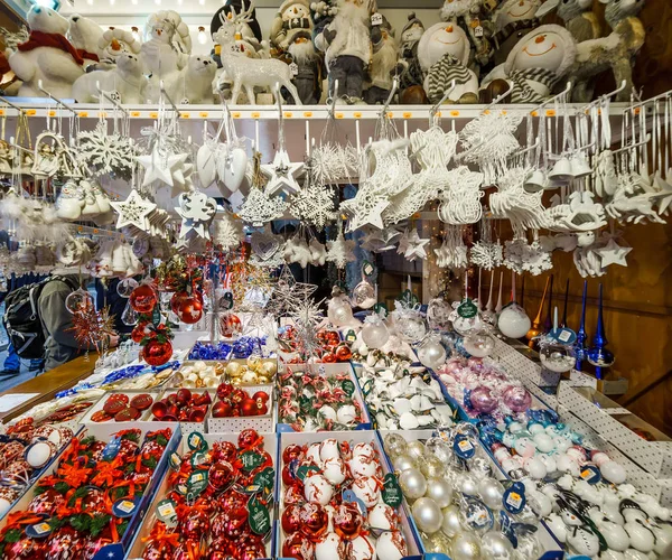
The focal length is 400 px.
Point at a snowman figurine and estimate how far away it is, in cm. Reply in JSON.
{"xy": [537, 64], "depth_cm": 117.8}
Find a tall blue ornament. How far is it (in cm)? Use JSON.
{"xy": [599, 344], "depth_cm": 134.0}
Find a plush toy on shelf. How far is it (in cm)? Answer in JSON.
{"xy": [165, 50], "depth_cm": 119.2}
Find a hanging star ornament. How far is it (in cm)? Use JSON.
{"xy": [281, 174], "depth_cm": 94.5}
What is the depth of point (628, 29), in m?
1.131
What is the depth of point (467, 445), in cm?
101.3
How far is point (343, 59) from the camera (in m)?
1.207
